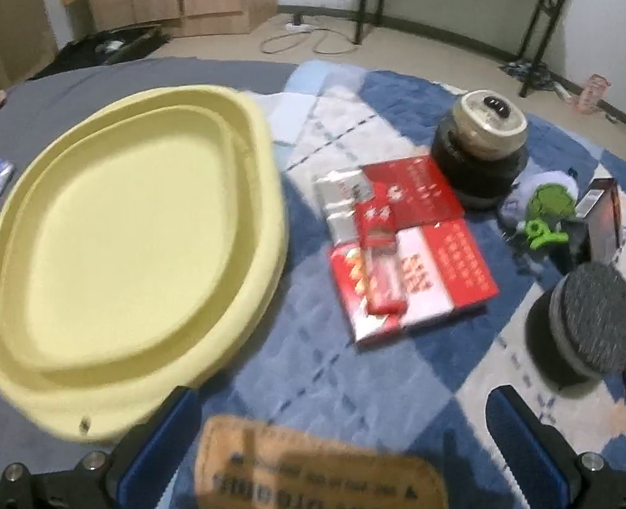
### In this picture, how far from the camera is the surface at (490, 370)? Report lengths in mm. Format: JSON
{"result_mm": 168}

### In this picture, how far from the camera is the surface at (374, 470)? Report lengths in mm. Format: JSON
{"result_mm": 146}

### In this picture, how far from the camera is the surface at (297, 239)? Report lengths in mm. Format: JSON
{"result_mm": 217}

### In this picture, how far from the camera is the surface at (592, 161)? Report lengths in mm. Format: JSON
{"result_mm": 252}

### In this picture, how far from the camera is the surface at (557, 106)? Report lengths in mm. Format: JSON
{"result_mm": 1267}

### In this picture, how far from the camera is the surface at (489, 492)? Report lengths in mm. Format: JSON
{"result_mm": 132}

